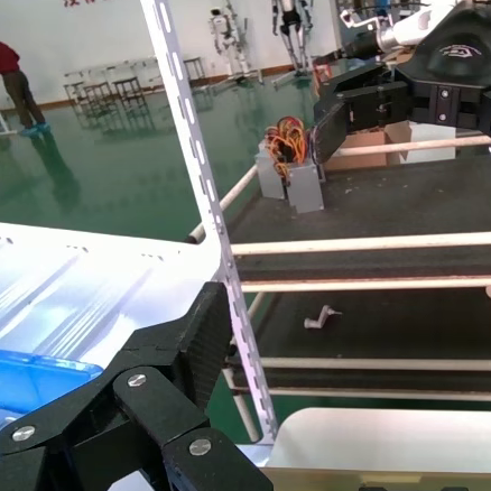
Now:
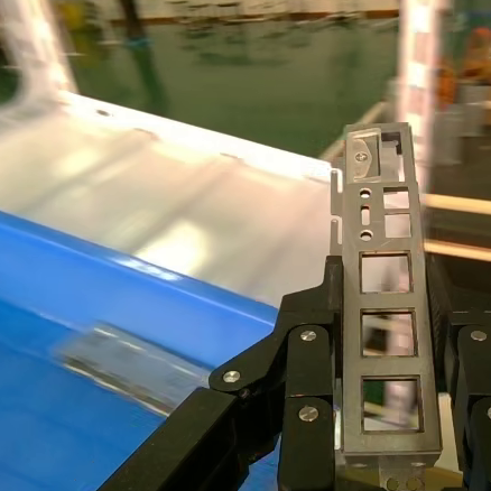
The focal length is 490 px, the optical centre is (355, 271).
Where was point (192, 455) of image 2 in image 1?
on the gripper
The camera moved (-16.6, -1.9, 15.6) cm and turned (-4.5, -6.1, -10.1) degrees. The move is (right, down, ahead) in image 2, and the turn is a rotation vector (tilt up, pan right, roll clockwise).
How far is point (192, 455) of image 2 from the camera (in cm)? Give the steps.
Match in image 1: it moves with the camera, so can't triangulate
Depth ≈ 8.7 cm
